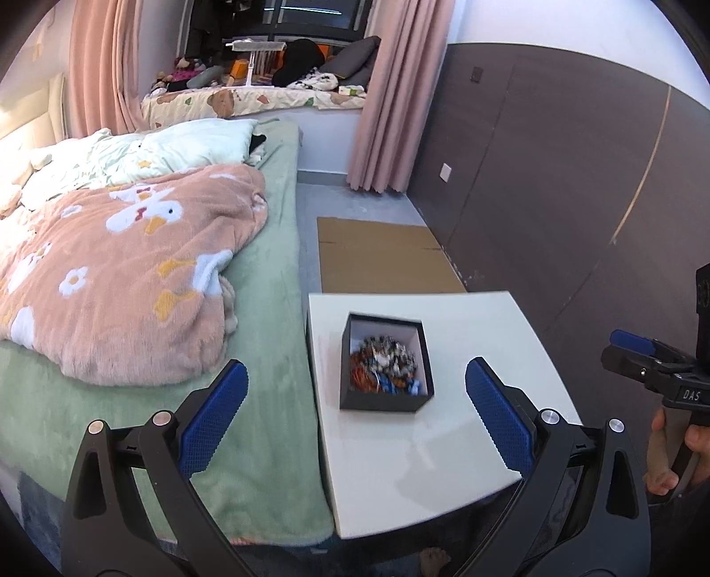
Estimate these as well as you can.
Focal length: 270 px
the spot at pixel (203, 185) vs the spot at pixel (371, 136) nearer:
The spot at pixel (203, 185).
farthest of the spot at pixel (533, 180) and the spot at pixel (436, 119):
The spot at pixel (436, 119).
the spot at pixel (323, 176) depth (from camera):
5.9 feet.
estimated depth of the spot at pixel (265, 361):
1.2 feet.
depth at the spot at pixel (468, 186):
4.1 feet.
